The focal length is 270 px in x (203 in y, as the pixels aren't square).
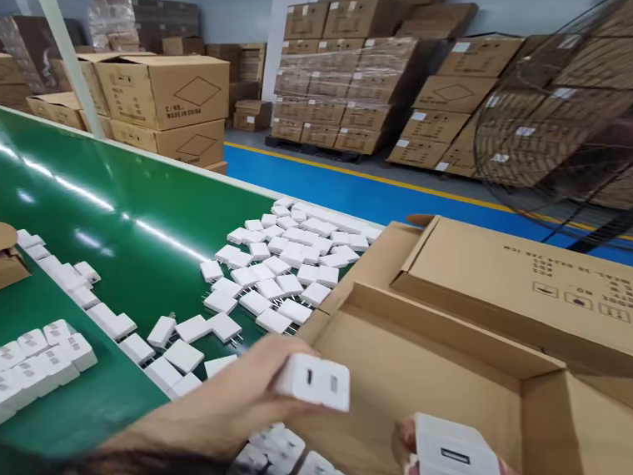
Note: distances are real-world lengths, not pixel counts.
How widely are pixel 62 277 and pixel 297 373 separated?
485 millimetres

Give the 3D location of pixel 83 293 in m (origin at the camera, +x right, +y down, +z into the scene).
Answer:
(-0.403, 0.136, 0.368)

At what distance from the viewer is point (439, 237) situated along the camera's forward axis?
0.63m

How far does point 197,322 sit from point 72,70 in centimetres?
129.5

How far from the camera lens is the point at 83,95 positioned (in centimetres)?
80.5

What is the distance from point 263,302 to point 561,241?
863 millimetres

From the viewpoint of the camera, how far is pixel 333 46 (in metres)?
2.10

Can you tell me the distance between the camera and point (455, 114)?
2256 millimetres

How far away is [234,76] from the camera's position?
11.495 ft

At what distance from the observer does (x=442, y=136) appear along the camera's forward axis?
240.1cm

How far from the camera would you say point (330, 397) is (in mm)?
209

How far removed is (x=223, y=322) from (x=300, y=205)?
0.45 metres

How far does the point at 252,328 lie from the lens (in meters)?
0.43

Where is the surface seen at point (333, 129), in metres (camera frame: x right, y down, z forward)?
(0.116, -1.281, 2.537)

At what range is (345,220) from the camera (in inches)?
28.05

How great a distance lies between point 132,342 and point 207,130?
3.748 ft

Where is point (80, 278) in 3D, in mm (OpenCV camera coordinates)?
(-423, 105, 379)
